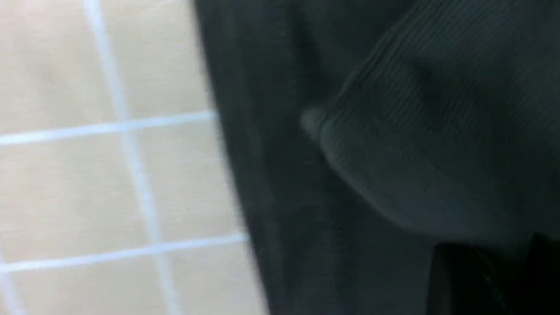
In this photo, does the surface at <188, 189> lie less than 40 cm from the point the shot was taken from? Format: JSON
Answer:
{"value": true}
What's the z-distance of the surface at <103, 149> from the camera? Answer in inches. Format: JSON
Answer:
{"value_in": 5.9}
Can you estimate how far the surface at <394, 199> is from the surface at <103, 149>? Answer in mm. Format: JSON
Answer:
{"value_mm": 82}
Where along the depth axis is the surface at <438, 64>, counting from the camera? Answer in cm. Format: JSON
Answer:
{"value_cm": 14.3}
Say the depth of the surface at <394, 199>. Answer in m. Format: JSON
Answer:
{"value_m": 0.155}
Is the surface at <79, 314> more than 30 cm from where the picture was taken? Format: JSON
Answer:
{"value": false}
